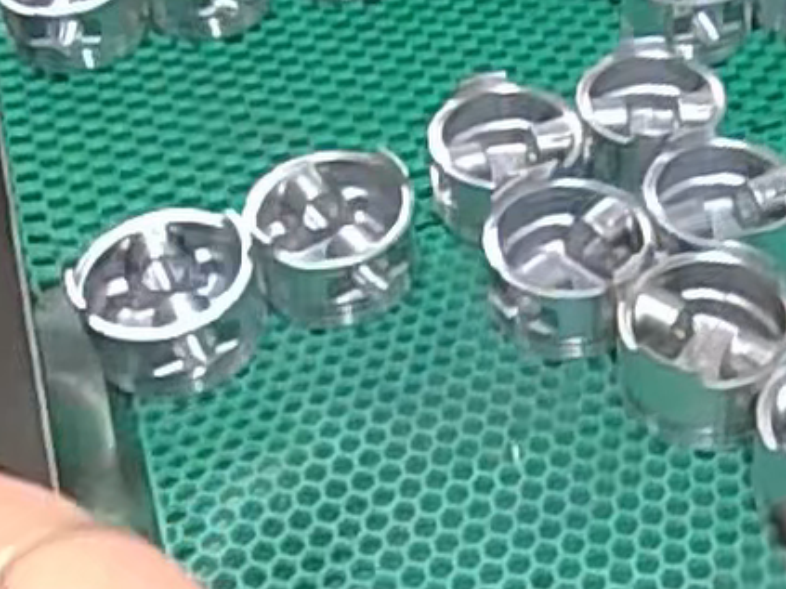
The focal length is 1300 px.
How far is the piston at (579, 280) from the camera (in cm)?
62.1
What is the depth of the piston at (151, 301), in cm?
60.3
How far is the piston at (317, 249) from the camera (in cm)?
63.2
